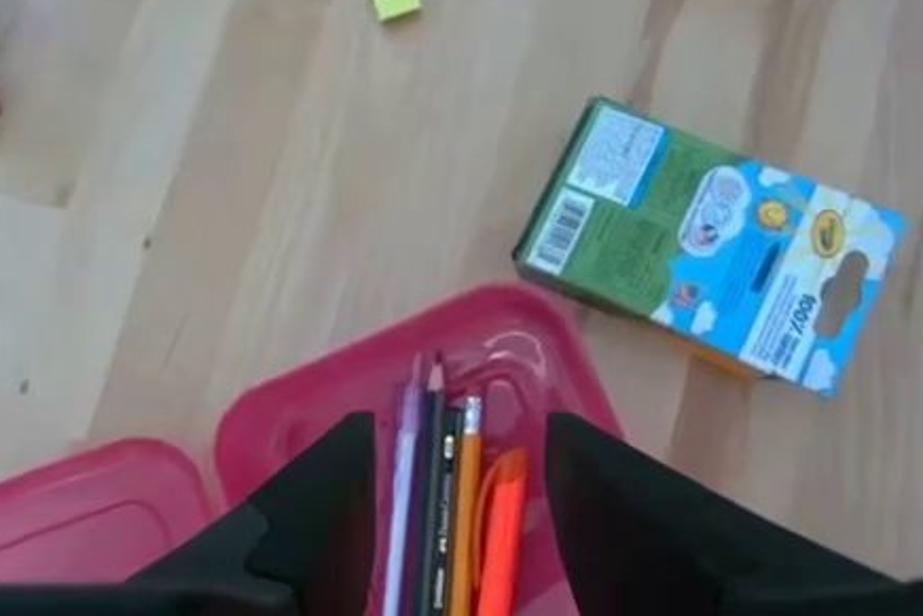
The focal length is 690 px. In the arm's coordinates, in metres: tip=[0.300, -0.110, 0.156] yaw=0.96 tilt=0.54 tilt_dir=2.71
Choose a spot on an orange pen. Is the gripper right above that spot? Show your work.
Orange pen: pixel (507, 479)
Going straight down, the gripper lands at: (474, 450)
Gap right in the picture ≈ 0.011 m
Gap up in the picture ≈ -0.011 m
Picture right, in the arm's axes = (cos(yaw), sin(yaw)) = (cos(0.96), sin(0.96)) = (0.574, 0.819)
Picture up, in the arm's axes = (-sin(yaw), cos(yaw)) = (-0.819, 0.574)
Move = gap right × picture right + gap up × picture up = 0.011 × (0.574, 0.819) + (-0.011) × (-0.819, 0.574) = (0.015, 0.003) m
Goal = tip + move = (0.300, -0.110) + (0.015, 0.003) = (0.315, -0.107) m
Distance to move = √(0.015² + 0.003²) = 0.015 m
Lined up (within 0.02 m)? 0.015 < 0.02, so yes
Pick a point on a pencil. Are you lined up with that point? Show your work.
Pencil: pixel (430, 445)
Going straight down, the gripper lands at: (474, 450)
Gap right in the picture ≈ -0.016 m
Gap up in the picture ≈ 0.002 m
Picture right, in the arm's axes = (cos(yaw), sin(yaw)) = (cos(0.96), sin(0.96)) = (0.574, 0.819)
Picture up, in the arm's axes = (-sin(yaw), cos(yaw)) = (-0.819, 0.574)
Move = gap right × picture right + gap up × picture up = -0.016 × (0.574, 0.819) + 0.002 × (-0.819, 0.574) = (-0.011, -0.012) m
Goal = tip + move = (0.300, -0.110) + (-0.011, -0.012) = (0.289, -0.122) m
Distance to move = √((-0.011)² + (-0.012)²) = 0.016 m
Lined up (within 0.02 m)? 0.016 < 0.02, so yes
